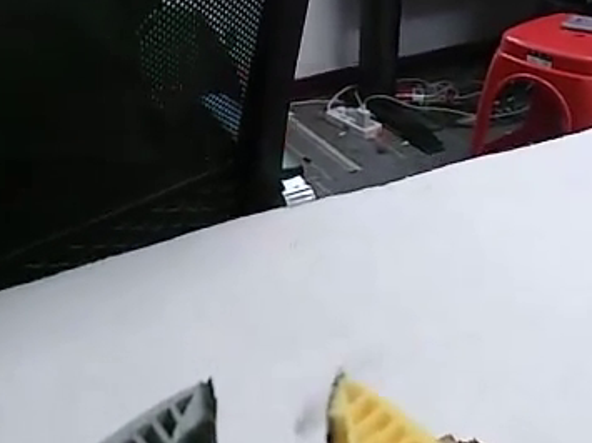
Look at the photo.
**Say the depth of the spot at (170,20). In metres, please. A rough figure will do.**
0.47 m

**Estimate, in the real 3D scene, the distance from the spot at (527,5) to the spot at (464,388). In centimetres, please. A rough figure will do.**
236 cm

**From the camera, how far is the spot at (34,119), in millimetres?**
468 mm

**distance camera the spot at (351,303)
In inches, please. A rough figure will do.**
13 in

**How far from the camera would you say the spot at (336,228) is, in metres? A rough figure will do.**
0.39 m

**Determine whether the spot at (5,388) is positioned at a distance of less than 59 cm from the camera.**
yes

